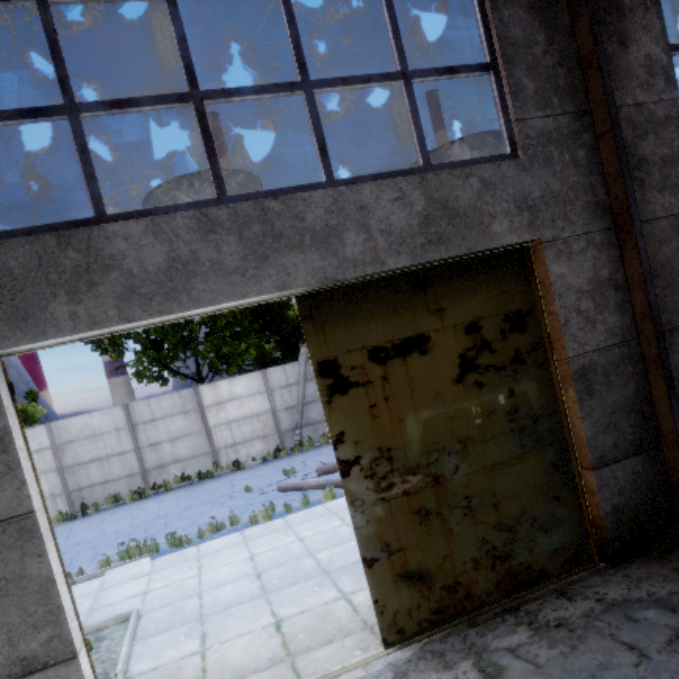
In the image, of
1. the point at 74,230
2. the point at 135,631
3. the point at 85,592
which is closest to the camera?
the point at 74,230

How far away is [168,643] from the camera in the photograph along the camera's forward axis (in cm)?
646

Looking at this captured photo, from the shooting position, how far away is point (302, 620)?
6.26m

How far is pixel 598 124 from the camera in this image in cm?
617

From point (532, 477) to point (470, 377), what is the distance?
1.41m

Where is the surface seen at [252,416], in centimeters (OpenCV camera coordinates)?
(-375, 344, 2124)

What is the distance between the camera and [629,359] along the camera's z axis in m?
6.02

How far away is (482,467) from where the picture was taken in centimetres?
555

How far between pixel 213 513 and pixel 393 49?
11.8m

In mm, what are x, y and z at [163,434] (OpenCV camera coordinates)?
(-7278, 3993, 20170)

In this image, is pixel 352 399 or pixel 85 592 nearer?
pixel 352 399

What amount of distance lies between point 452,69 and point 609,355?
364 cm

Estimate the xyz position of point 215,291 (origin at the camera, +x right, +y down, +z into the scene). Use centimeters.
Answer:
(-117, -42, 474)

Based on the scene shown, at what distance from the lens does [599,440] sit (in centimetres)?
578

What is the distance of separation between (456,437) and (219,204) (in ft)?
11.3

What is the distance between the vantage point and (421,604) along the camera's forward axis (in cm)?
515

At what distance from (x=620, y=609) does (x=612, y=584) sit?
516 mm

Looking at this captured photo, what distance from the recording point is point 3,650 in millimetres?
3847

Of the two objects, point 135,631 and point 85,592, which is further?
point 85,592

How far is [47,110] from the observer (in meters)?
4.59

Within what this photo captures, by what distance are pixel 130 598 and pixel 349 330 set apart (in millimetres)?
6950

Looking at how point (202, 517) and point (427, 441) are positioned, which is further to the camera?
point (202, 517)

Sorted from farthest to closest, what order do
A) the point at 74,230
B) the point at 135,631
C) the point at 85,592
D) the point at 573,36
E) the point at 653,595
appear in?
the point at 85,592
the point at 135,631
the point at 573,36
the point at 653,595
the point at 74,230
